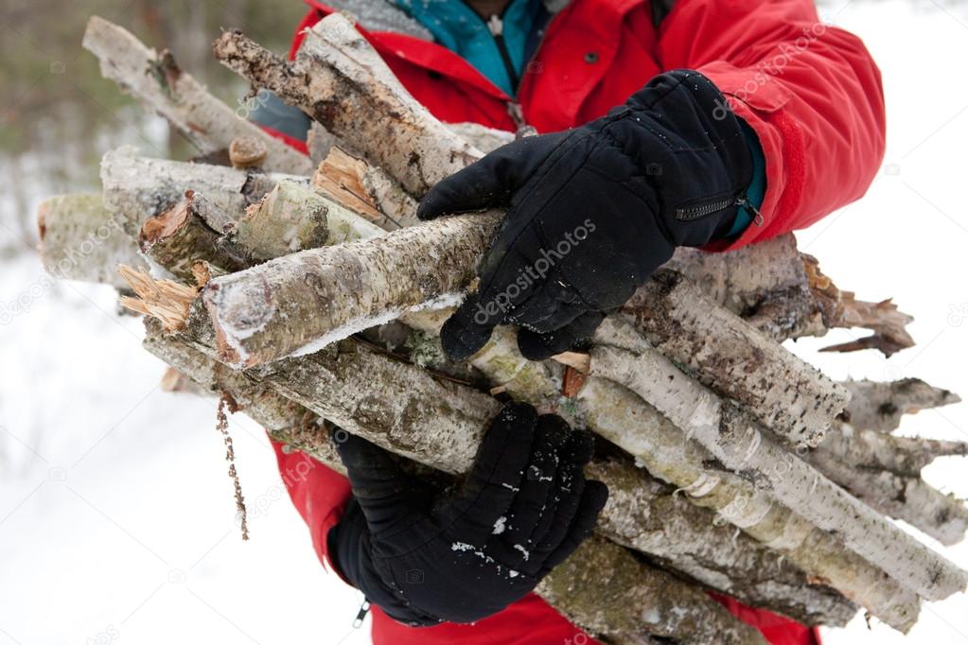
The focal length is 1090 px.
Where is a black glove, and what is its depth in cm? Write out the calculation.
Position in the image: (594, 212)
Edge pixels: (444, 328), (730, 113)
Apparent size = √((730 − 444)² + (328 − 113)²) = 358 px
Real size ≈ 20.7 cm
Depth = focal length × real size / apparent size = 1090 × 20.7 / 358 = 63.0 cm
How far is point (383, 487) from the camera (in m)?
0.751
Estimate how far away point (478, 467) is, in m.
0.738
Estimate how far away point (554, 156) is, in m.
0.623
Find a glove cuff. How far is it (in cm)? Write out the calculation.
Position in the image: (689, 155)
Edge pixels: (668, 72), (711, 240)
Apparent size = √((711 − 668)² + (240 − 72)²) = 173 px
Real size ≈ 10.4 cm
Depth = focal length × real size / apparent size = 1090 × 10.4 / 173 = 65.5 cm
